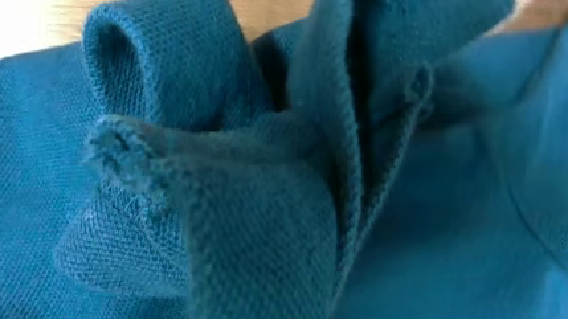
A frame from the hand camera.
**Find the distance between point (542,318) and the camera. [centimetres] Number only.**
18.1

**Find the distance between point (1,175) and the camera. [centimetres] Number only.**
12.5

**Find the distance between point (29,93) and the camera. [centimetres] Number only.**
12.9

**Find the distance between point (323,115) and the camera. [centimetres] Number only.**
9.3

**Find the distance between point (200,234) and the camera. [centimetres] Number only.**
6.3

